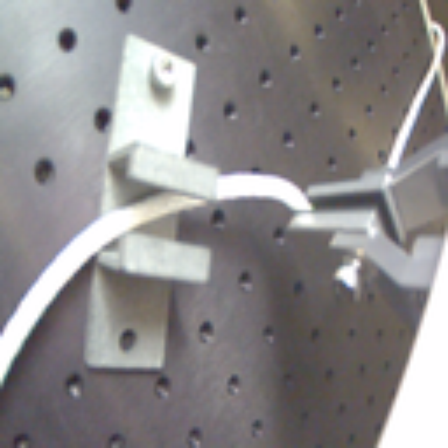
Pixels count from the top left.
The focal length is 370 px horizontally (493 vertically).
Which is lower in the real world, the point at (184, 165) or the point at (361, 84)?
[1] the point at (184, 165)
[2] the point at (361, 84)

2

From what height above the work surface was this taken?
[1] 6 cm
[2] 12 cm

2

